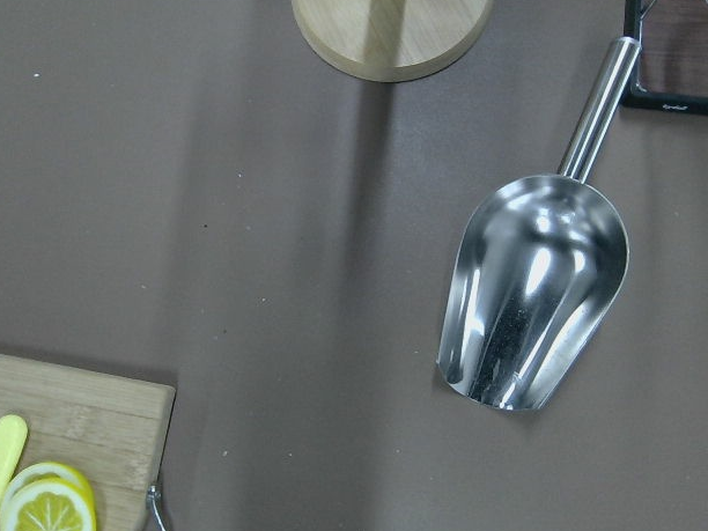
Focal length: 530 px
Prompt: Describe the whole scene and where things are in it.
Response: A shiny metal scoop lies on the right side of a plain grey-brown surface. At the bottom left is a wooden board with yellow lemon slices, and a round wooden piece is partly visible at the top. Part of a black-framed item shows in the top right corner.

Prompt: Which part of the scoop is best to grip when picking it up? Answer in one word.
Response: Handle

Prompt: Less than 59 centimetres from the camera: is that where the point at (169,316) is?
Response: yes

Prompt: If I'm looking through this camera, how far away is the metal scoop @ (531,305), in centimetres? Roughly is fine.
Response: 33 centimetres

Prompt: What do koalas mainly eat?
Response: Eucalyptus leaves

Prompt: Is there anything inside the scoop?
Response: No, the scoop is empty.

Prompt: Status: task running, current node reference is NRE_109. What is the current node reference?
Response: The current node reference is NRE_109.

